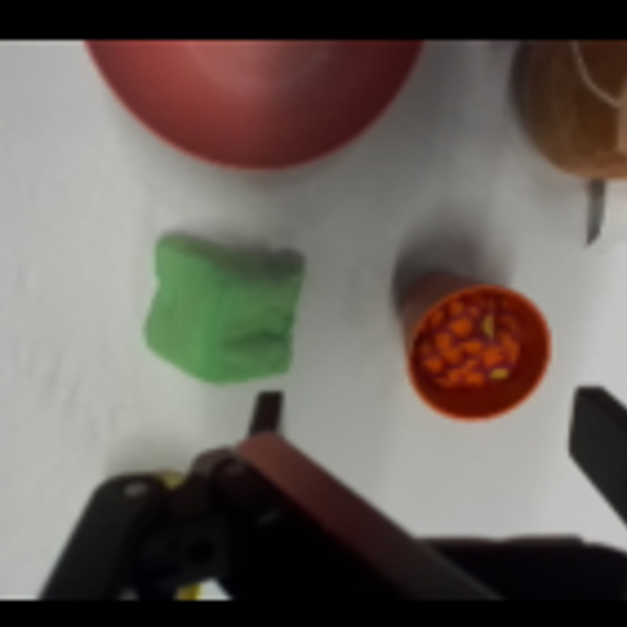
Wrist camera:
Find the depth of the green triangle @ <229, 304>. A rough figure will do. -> 32 cm
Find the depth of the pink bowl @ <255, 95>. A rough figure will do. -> 32 cm
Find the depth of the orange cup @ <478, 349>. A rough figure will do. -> 31 cm
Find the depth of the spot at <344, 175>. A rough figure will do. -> 35 cm
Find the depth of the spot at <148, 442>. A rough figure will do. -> 40 cm
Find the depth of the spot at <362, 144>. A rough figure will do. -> 34 cm
